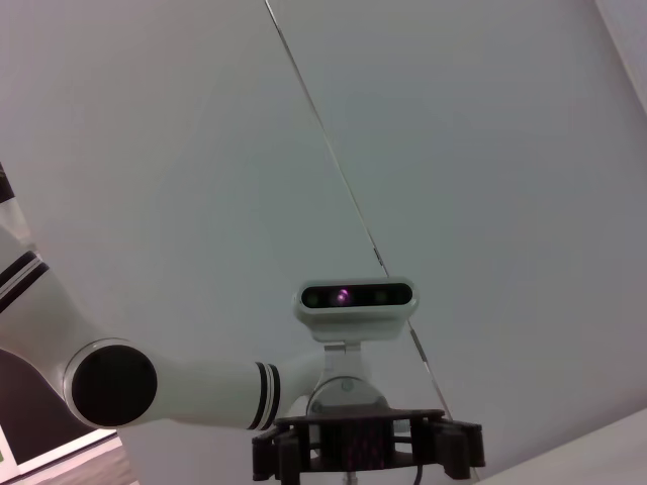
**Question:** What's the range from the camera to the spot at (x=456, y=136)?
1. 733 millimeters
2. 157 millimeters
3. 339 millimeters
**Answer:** 1.

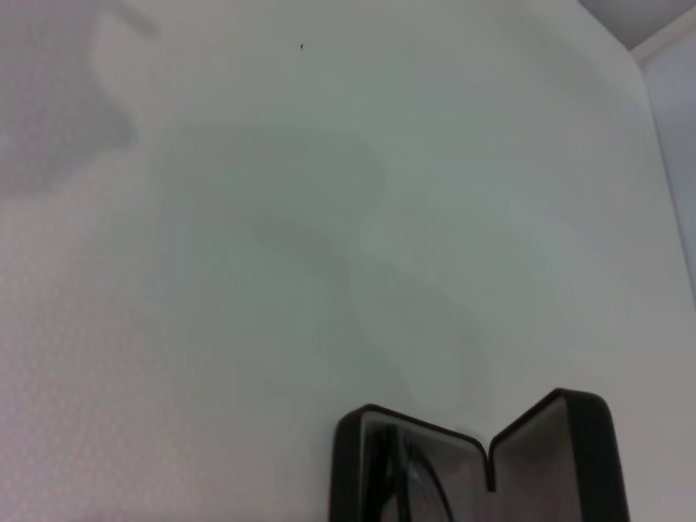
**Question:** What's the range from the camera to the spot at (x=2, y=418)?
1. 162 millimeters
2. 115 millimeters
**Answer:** 1.

